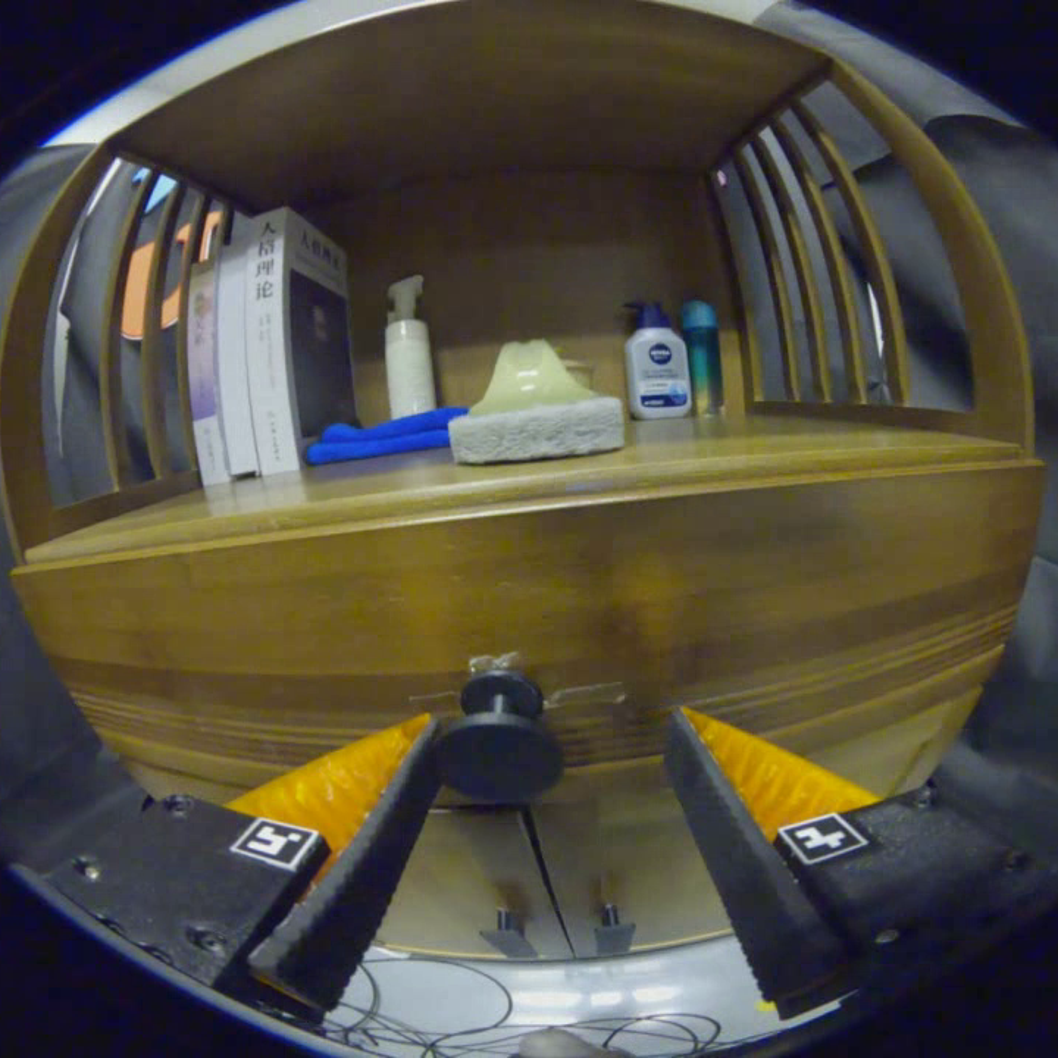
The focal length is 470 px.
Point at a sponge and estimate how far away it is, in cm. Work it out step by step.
Pixel: (545, 431)
Endpoints: (452, 444), (623, 421)
Apparent size = √((623 − 452)² + (444 − 421)²) = 173 px
Physical size ≈ 6.7 cm
Depth = focal length × physical size / apparent size = 470 × 6.7 / 173 = 18.2 cm
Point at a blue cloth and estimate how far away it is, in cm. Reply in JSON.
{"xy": [420, 431], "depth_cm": 32.9}
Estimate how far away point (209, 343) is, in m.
0.27
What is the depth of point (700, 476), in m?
0.14
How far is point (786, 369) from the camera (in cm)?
37.1
